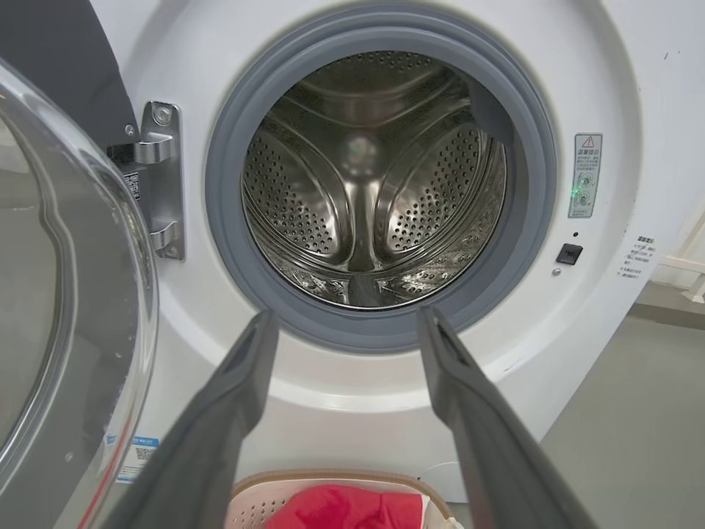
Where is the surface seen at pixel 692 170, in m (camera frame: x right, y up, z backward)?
(0.299, 0.082, -0.301)

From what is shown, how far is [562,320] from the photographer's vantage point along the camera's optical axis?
382 millimetres

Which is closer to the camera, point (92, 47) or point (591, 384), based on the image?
point (92, 47)

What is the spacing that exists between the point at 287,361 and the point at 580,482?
0.579 metres

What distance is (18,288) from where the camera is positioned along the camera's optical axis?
0.538 feet

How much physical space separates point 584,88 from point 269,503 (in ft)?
1.662

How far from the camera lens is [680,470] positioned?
2.210ft

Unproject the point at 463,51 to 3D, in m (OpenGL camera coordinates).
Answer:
(0.079, 0.152, -0.250)

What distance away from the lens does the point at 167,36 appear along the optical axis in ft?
0.769

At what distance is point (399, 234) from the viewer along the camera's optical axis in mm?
602

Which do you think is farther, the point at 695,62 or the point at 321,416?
the point at 321,416

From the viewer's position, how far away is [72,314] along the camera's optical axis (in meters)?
0.197

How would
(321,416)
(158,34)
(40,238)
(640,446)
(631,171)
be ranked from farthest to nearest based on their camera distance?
(640,446) > (321,416) > (631,171) > (158,34) > (40,238)

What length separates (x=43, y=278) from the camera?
17.6 cm

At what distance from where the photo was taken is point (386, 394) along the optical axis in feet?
1.435

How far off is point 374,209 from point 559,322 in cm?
32.8

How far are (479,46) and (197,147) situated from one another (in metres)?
0.222

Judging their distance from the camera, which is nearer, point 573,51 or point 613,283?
point 573,51

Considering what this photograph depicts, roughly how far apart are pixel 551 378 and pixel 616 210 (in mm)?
206

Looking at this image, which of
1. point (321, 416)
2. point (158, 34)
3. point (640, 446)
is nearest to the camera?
point (158, 34)

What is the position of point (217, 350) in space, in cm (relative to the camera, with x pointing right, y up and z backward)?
(-14.0, -8.9, -37.3)

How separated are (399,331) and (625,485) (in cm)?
58.8

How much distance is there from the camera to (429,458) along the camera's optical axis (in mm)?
478
